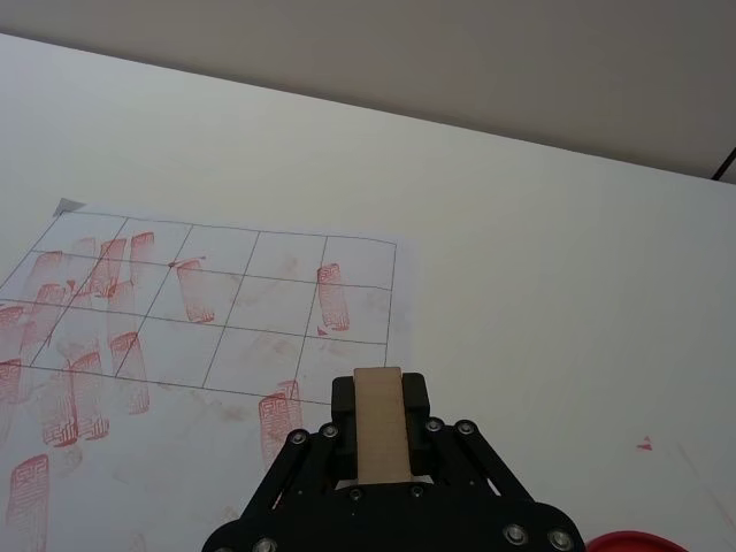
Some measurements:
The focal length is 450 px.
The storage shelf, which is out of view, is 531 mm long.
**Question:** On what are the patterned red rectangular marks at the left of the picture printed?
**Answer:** The red marks are printed on a white sheet that bears a grid of lines.

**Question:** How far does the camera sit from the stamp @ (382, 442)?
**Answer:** 15.4 centimeters.

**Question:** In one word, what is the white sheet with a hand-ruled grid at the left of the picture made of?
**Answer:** Paper

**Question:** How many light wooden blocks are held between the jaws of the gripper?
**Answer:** One block

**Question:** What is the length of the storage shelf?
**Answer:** The storage shelf is 531 mm long.

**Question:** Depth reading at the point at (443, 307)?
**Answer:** 23.5 centimeters.

